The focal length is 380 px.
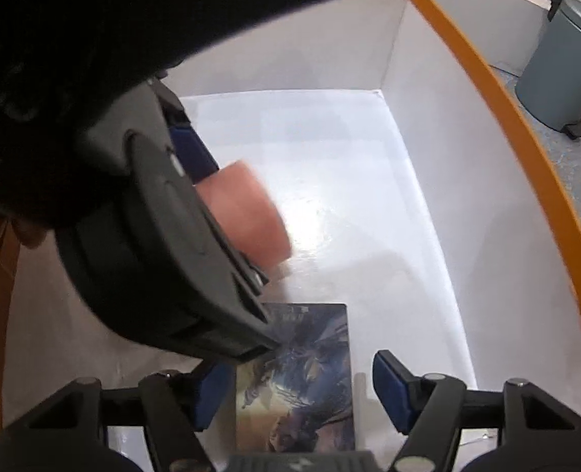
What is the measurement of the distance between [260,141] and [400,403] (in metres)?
0.223

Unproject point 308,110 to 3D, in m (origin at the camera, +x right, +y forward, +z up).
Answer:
(0.014, 0.299, 0.101)

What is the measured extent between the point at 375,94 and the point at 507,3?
1022 millimetres

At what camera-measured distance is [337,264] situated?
0.234 meters

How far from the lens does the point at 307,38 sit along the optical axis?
26.0cm

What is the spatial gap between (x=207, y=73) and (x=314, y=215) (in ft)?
0.467

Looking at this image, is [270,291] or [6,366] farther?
[270,291]

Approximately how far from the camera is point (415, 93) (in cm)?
25.7

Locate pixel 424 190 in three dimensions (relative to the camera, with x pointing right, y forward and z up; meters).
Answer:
(0.095, 0.261, 0.033)

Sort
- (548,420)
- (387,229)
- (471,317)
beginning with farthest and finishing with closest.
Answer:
(387,229) → (471,317) → (548,420)

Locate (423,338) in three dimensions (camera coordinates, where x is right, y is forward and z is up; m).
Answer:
(0.080, 0.214, -0.061)

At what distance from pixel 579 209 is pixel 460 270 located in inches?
35.89

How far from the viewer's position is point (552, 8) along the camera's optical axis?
80.2cm

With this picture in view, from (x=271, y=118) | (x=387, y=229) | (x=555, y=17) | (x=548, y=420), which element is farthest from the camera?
(x=555, y=17)

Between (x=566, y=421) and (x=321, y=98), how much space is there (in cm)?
29.5

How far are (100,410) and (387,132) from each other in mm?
278

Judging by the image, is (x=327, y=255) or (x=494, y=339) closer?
(x=494, y=339)

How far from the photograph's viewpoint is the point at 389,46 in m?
0.271

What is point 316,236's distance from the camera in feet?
0.801

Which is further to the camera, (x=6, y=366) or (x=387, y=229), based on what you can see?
(x=387, y=229)

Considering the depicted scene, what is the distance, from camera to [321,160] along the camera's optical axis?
27.6 cm

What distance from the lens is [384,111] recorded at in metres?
0.303

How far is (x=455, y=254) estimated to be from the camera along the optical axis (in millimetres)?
228
